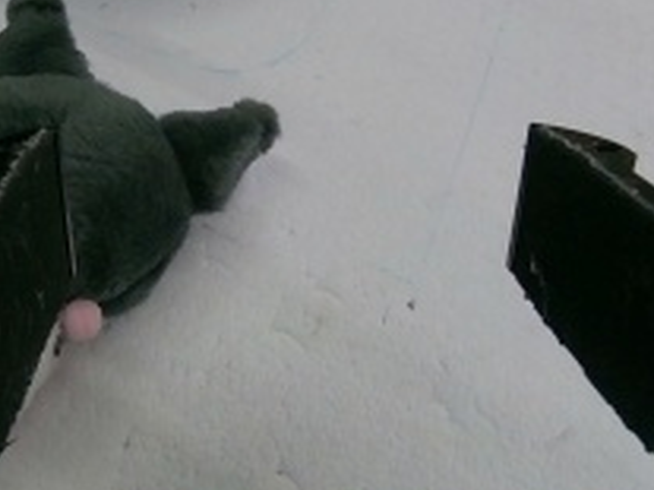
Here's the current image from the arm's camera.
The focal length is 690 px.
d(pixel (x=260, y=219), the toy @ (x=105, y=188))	7.0 cm
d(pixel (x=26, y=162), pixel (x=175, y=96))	15.1 cm
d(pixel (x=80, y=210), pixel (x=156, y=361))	5.1 cm
